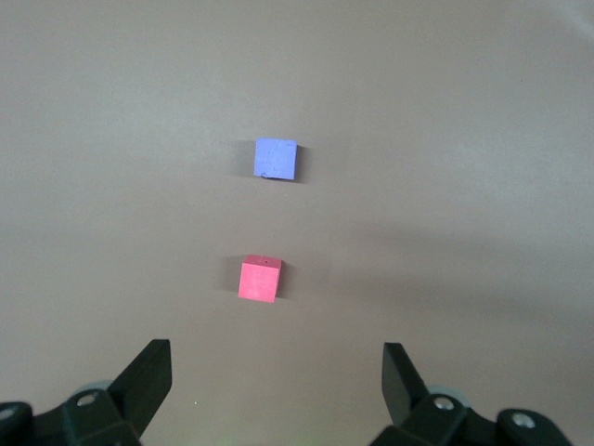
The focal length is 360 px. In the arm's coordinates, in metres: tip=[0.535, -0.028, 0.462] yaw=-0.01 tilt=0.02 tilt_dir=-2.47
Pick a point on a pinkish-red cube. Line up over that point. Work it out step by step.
Pinkish-red cube: pixel (258, 280)
Where the gripper would land: (299, 235)
Error right in the picture ≈ -0.065 m
Error up in the picture ≈ -0.065 m
Picture right, in the arm's axes = (cos(yaw), sin(yaw)) = (cos(-0.01), sin(-0.01)) = (1.000, -0.010)
Picture up, in the arm's axes = (-sin(yaw), cos(yaw)) = (0.010, 1.000)
Move = error right × picture right + error up × picture up = -0.065 × (1.000, -0.010) + (-0.065) × (0.010, 1.000) = (-0.066, -0.064) m
Goal = tip + move = (0.535, -0.028) + (-0.066, -0.064) = (0.469, -0.092) m
Distance to move = √((-0.066)² + (-0.064)²) = 0.092 m
Lined up before moving (within 0.02 m)? 0.092 ≥ 0.02, so no
